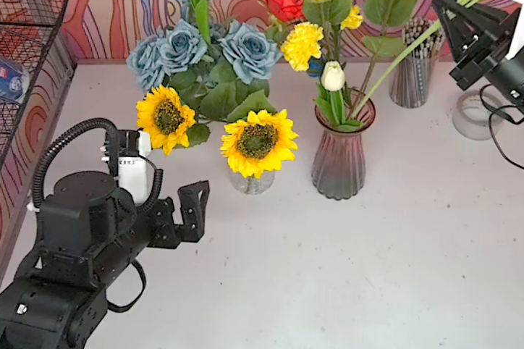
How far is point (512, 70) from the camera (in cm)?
58.2
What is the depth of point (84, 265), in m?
0.495
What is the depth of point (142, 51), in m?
0.768
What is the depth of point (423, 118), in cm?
114.2
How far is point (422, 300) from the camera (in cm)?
88.1
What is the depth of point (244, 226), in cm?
96.5
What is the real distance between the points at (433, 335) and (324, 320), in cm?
17.4
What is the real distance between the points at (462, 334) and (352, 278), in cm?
19.2
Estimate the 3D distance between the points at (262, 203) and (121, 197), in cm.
50.6
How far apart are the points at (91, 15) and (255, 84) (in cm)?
59.5
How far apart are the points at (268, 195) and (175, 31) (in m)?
0.390
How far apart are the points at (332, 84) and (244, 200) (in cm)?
33.6
